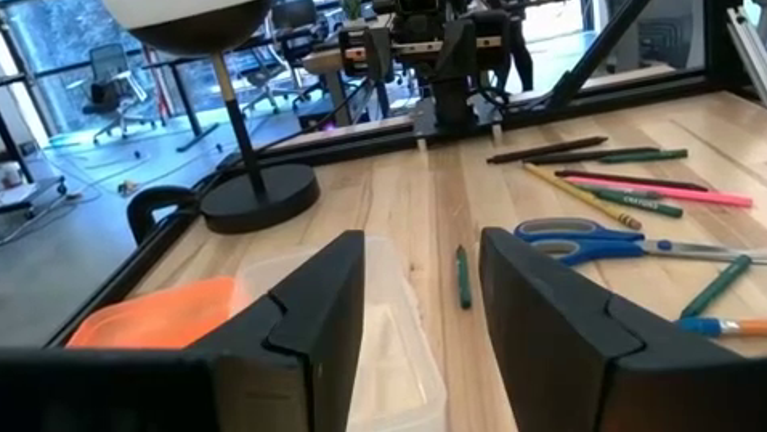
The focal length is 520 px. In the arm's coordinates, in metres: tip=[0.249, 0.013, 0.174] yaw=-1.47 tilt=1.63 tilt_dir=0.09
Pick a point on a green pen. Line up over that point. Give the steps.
Green pen: at (621, 198)
Where the gripper would land: below the picture
Error right in the picture ≈ 0.185 m
Error up in the picture ≈ 0.354 m
Picture right, in the arm's axes = (cos(yaw), sin(yaw)) = (cos(-1.47), sin(-1.47)) = (0.101, -0.995)
Picture up, in the arm's axes = (-sin(yaw), cos(yaw)) = (0.995, 0.101)
Move = error right × picture right + error up × picture up = 0.185 × (0.101, -0.995) + 0.354 × (0.995, 0.101) = (0.371, -0.148) m
Target = tip + move = (0.249, 0.013) + (0.371, -0.148) = (0.620, -0.135) m
Distance to move = √(0.371² + (-0.148)²) = 0.399 m
Lined up before the move (within 0.02 m)? 0.399 ≥ 0.02, so no
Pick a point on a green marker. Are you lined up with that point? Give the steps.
Green marker: at (735, 270)
Where the gripper would land: below the picture
Error right in the picture ≈ 0.204 m
Error up in the picture ≈ 0.221 m
Picture right, in the arm's axes = (cos(yaw), sin(yaw)) = (cos(-1.47), sin(-1.47)) = (0.101, -0.995)
Picture up, in the arm's axes = (-sin(yaw), cos(yaw)) = (0.995, 0.101)
Move = error right × picture right + error up × picture up = 0.204 × (0.101, -0.995) + 0.221 × (0.995, 0.101) = (0.240, -0.181) m
Target = tip + move = (0.249, 0.013) + (0.240, -0.181) = (0.489, -0.168) m
Distance to move = √(0.240² + (-0.181)²) = 0.301 m
Lined up (within 0.02 m)? 0.301 ≥ 0.02, so no
